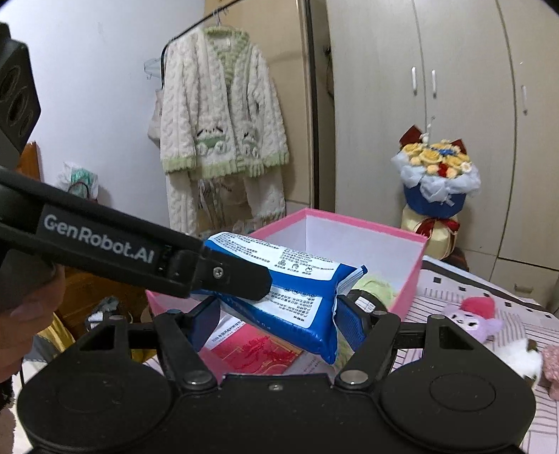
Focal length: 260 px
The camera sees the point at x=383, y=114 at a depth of 85.2 centimeters.
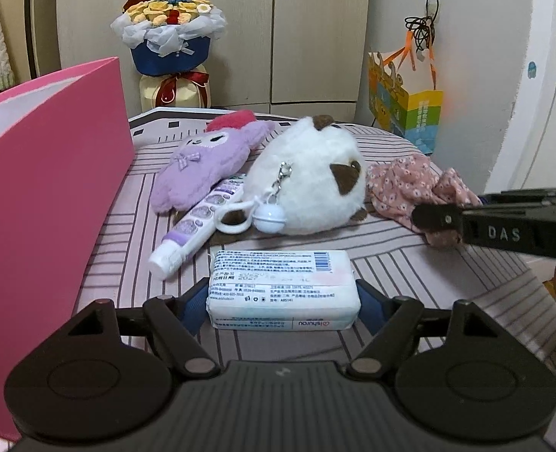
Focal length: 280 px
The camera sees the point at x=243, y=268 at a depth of 14.8 centimeters.
